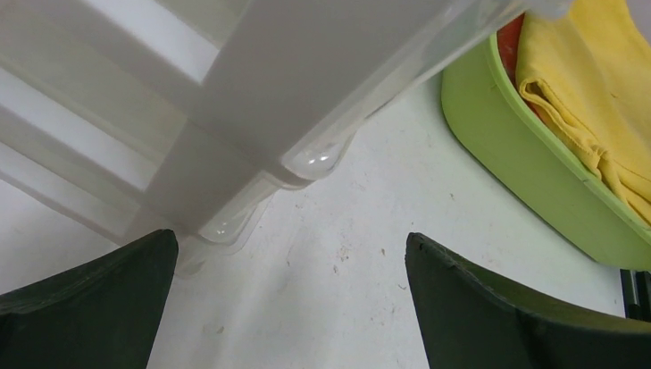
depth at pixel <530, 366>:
6.9 centimeters.
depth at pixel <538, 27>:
38.5 centimeters.
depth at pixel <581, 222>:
39.7 centimeters.
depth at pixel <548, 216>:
41.3 centimeters.
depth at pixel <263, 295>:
21.8 centimeters.
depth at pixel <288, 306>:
22.5 centimeters.
